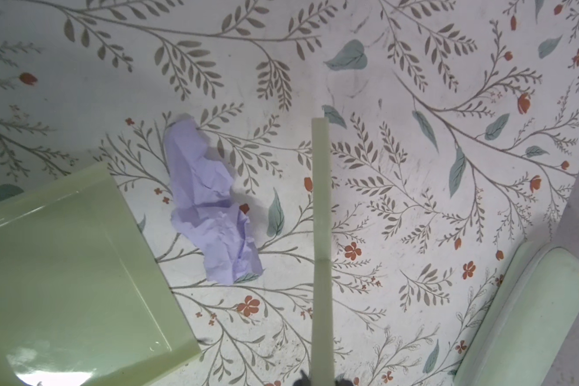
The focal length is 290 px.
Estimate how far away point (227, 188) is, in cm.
19.7
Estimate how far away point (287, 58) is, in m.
0.193
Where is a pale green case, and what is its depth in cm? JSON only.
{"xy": [546, 286], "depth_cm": 26.6}
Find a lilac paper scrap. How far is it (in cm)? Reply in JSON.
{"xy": [207, 217], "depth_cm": 19.2}
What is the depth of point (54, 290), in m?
0.175
